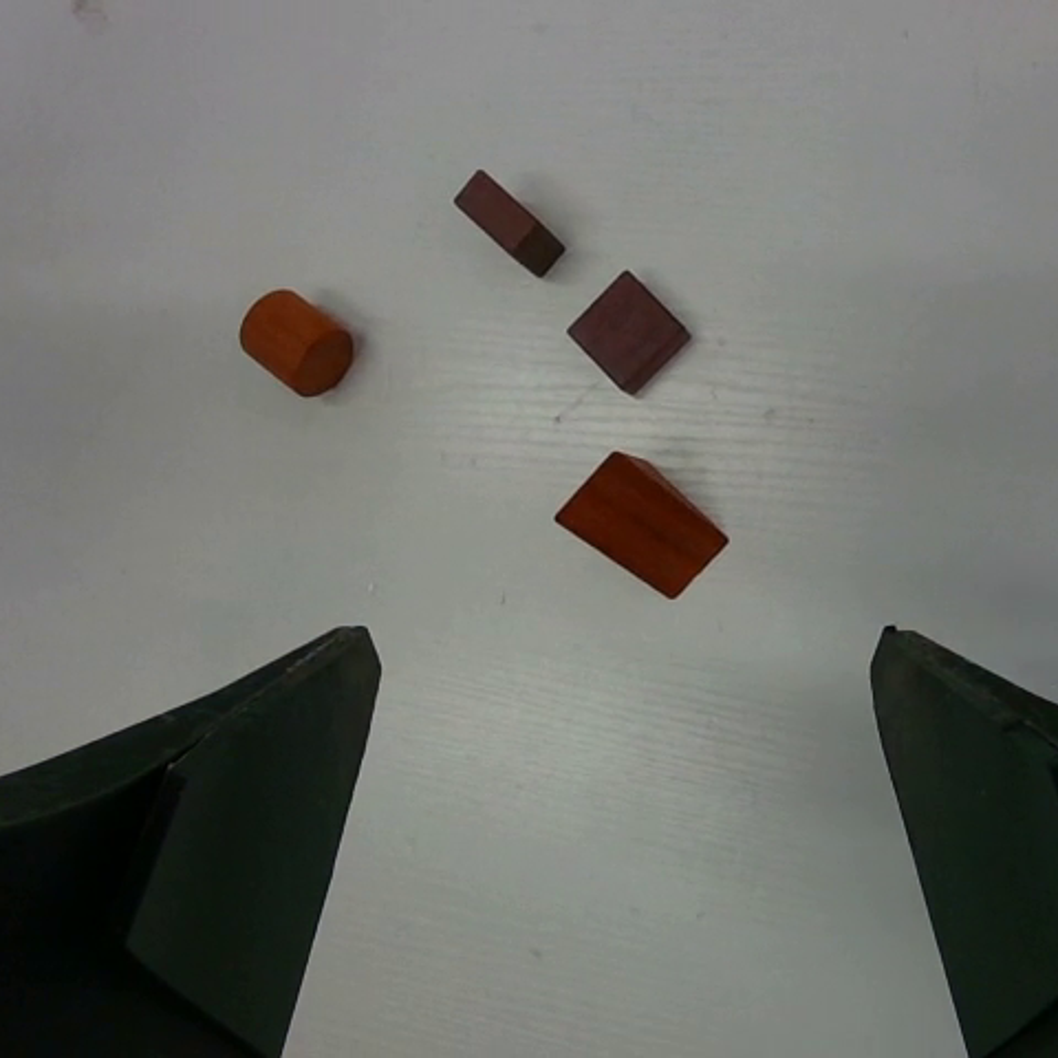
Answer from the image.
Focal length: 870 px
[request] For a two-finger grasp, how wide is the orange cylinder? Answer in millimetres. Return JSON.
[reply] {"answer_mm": 28}
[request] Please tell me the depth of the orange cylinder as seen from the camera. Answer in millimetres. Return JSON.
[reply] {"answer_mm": 304}
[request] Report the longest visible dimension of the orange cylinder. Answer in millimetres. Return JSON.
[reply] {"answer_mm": 40}
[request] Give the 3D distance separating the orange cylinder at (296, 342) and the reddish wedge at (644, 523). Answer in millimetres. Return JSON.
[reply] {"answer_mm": 139}
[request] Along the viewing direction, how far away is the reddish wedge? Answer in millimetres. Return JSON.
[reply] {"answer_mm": 281}
